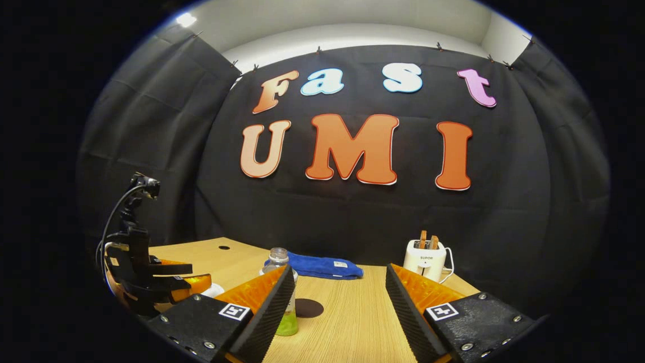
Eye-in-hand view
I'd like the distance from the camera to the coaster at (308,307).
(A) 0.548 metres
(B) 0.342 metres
(B) 0.342 metres
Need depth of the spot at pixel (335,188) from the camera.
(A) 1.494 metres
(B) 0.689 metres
(B) 0.689 metres
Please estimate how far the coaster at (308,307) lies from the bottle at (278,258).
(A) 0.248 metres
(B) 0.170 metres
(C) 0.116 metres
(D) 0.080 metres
(A) 0.248 metres
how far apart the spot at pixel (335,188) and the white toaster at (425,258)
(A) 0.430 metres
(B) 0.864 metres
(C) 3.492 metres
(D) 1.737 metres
(A) 0.430 metres
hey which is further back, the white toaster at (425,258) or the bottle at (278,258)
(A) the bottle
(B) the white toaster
(B) the white toaster
